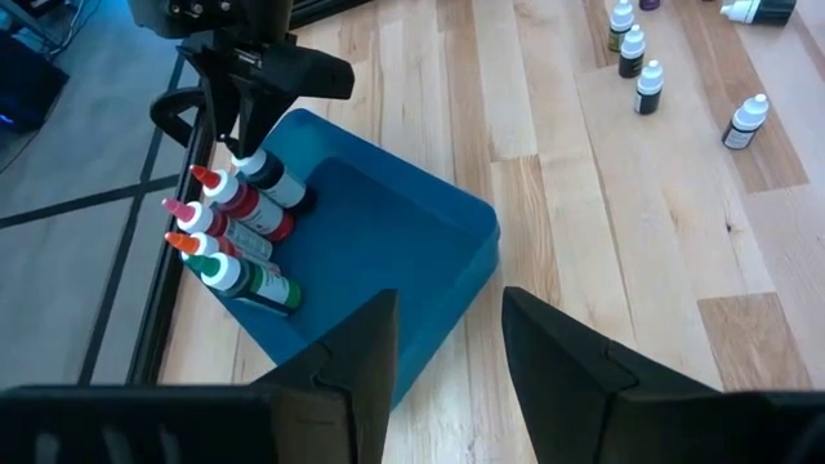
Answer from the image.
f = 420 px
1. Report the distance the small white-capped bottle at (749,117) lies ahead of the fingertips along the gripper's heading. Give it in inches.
8.0 inches
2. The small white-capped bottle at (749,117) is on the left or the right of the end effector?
Right
